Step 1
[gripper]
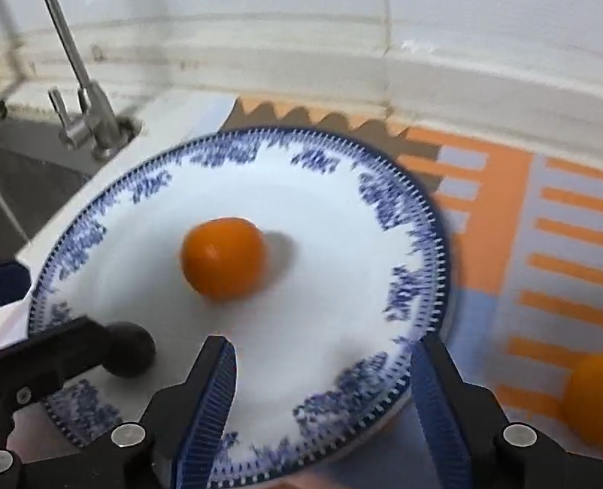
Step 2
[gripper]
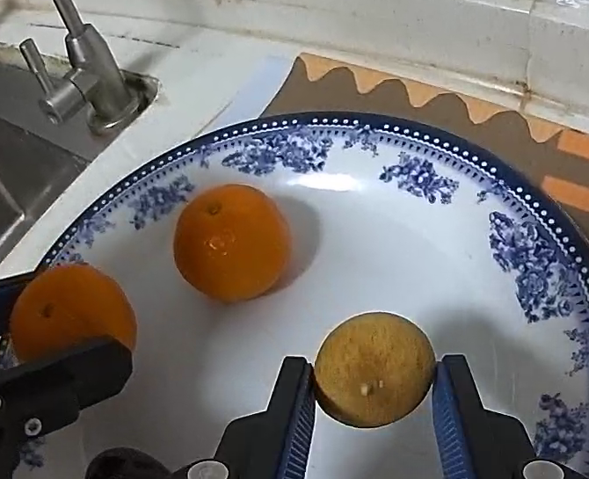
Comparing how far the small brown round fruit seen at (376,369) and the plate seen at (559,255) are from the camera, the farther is the plate.
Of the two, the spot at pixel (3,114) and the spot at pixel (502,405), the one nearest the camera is the spot at pixel (502,405).
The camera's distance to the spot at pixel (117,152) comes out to 10.5 in.
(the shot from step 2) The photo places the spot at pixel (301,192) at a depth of 8.2 in.
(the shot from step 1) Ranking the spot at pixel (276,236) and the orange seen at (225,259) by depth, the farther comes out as the spot at pixel (276,236).
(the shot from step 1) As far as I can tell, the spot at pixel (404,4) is 10.2 in from the camera.
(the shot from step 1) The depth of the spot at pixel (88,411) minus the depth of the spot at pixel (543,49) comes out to -2.3 in.
